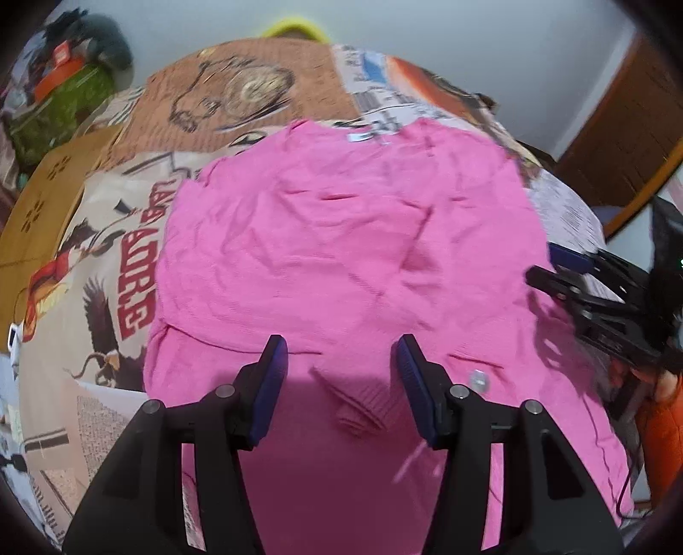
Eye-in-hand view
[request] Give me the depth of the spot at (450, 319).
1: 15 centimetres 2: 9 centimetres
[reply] 1: 15 centimetres
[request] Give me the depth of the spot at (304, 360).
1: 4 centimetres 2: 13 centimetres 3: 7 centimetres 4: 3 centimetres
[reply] 2: 13 centimetres
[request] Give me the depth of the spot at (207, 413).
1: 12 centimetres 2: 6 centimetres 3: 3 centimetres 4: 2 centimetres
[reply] 2: 6 centimetres
